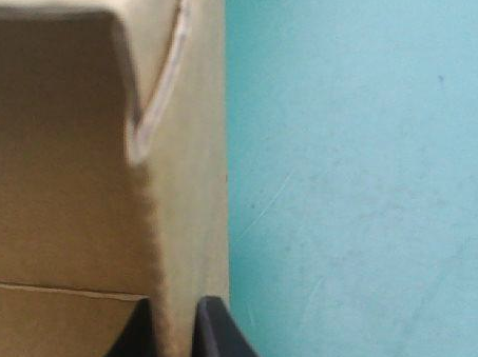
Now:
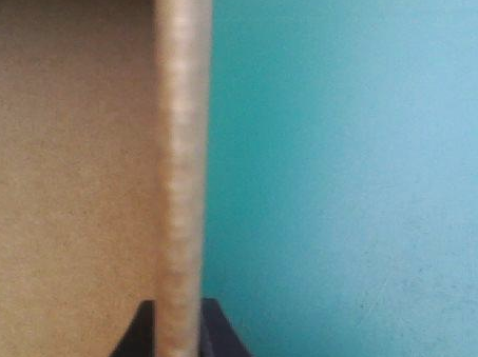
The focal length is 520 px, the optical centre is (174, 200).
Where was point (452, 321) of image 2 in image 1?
[368, 219]
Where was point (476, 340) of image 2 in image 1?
[398, 246]
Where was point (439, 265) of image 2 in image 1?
[361, 145]
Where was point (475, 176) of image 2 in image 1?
[423, 31]
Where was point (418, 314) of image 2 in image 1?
[324, 208]
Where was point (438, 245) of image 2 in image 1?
[363, 119]
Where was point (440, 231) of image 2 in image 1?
[368, 100]
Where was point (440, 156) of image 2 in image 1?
[381, 3]
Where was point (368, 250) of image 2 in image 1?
[269, 120]
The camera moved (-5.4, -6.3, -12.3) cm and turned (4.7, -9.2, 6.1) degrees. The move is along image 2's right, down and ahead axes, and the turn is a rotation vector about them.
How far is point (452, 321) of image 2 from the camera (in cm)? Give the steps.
Match in image 1: (368, 219)
Lens distortion: small
Corrected for the turn = (368, 219) rotated by (-4.7, 9.2, -6.1) degrees = (475, 238)
Shift in y = 238 - 321 = -83 px
Pixels from centre = 238 - 200 = 38 px
Depth = (focal length * move down - pixels from centre * move ahead) / shift = (520 * (-6.3) - 38 * (-12.3)) / (-83) = (-3276 - (-467.4)) / (-83) = -2808.6 / (-83) = 33.8 cm
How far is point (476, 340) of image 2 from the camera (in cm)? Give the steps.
Match in image 1: (398, 246)
Lens distortion: small
Corrected for the turn = (398, 246) rotated by (-4.7, 9.2, -6.1) degrees = (515, 264)
Shift in y = 264 - 340 = -76 px
Pixels from centre = 264 - 200 = 64 px
Depth = (focal length * move down - pixels from centre * move ahead) / shift = (520 * (-6.3) - 64 * (-12.3)) / (-76) = (-3276 - (-787.2)) / (-76) = -2488.8 / (-76) = 32.7 cm
